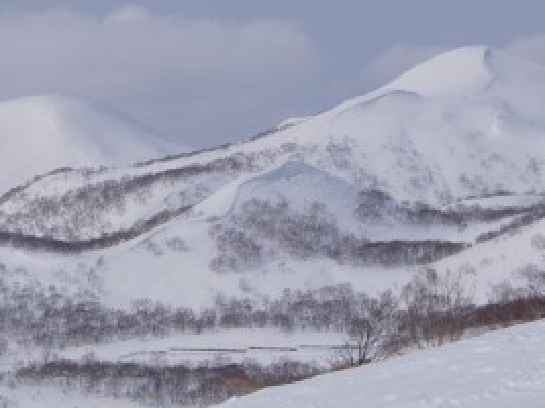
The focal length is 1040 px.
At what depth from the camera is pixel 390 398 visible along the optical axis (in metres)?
8.61

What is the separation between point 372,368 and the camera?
11.7m

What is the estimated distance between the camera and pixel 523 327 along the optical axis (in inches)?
514

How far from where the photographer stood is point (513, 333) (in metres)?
12.2

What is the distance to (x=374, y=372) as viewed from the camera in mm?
11044
